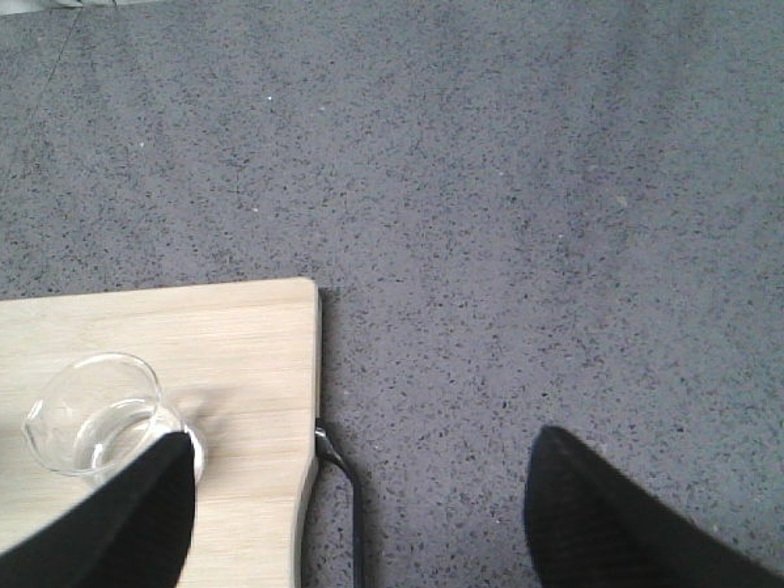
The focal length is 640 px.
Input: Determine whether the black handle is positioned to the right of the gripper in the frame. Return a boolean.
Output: False
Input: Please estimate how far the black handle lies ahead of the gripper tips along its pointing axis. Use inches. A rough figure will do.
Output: I'd say 6 in.
